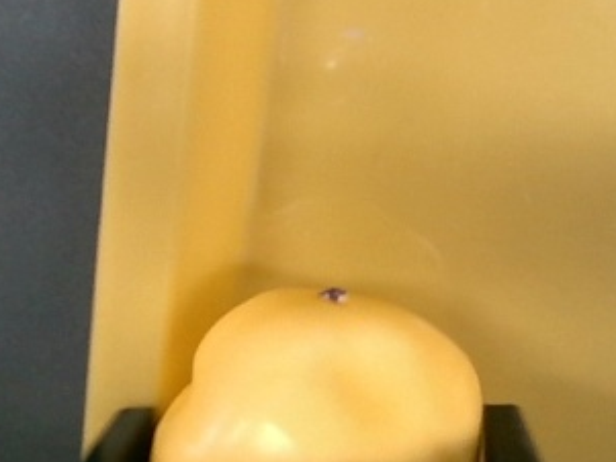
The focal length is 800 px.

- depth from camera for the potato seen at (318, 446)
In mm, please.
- around 132 millimetres
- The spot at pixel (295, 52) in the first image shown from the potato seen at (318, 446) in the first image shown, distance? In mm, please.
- around 79 millimetres
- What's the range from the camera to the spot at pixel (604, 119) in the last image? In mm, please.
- around 164 millimetres
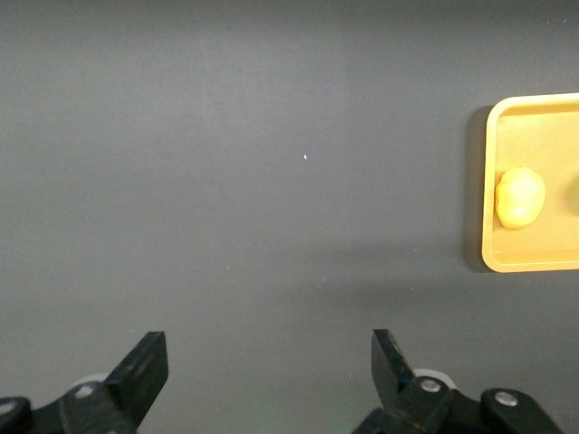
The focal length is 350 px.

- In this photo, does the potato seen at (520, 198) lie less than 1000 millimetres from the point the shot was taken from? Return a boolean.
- true
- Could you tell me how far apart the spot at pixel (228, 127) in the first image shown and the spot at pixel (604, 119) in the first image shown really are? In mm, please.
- around 79 millimetres
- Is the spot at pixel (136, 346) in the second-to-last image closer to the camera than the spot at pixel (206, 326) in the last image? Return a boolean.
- true
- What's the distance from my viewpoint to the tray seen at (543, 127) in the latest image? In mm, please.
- around 530 millimetres
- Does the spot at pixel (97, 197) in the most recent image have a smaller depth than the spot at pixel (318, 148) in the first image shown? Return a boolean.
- false
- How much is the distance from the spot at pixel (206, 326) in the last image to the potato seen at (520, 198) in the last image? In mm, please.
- around 531 millimetres
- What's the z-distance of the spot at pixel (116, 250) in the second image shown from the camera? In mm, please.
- around 582 millimetres
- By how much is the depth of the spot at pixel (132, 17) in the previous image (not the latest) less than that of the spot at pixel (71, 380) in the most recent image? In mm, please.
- 486 millimetres
